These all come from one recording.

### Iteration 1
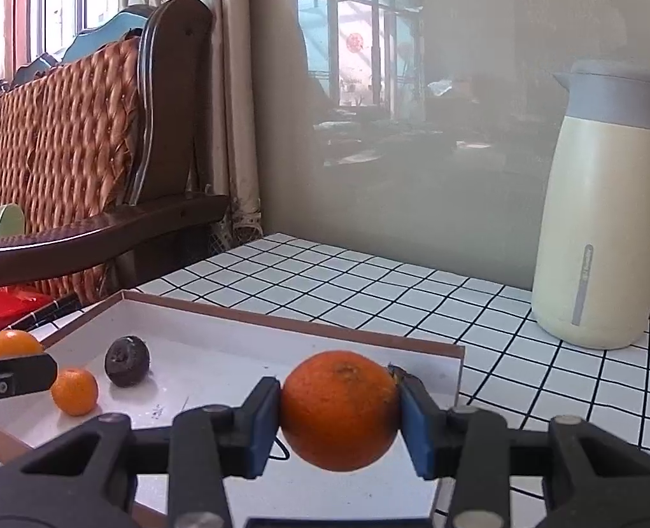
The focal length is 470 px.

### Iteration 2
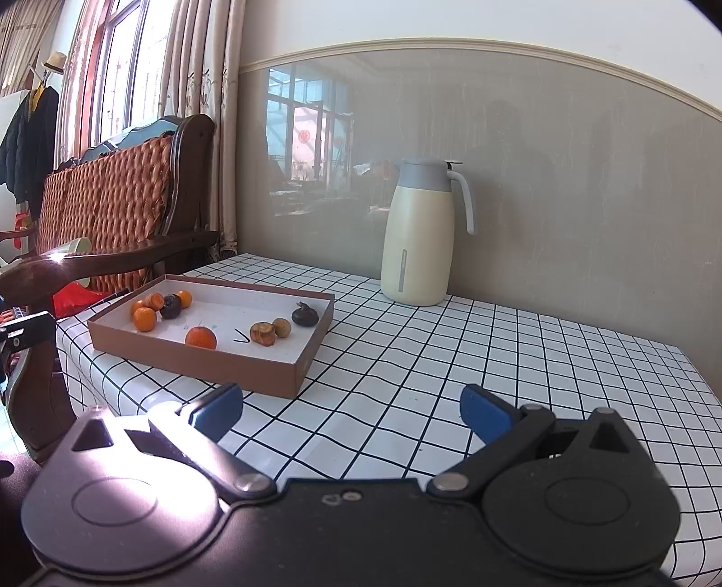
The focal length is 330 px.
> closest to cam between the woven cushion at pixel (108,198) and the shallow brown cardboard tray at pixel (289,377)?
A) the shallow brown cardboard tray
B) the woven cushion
A
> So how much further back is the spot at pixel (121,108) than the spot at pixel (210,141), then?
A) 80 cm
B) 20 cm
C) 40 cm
C
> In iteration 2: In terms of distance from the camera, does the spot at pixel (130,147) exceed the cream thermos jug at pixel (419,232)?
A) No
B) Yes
B
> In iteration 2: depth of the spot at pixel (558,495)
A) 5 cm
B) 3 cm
A
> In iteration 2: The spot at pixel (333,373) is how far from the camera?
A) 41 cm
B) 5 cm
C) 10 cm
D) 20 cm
A
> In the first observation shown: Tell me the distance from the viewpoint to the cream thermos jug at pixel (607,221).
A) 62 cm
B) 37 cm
B
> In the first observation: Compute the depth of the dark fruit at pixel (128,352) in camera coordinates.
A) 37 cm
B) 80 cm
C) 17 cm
A
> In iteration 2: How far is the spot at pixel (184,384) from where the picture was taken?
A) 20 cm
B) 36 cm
B
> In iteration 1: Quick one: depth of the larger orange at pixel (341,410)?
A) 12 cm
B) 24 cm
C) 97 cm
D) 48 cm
A
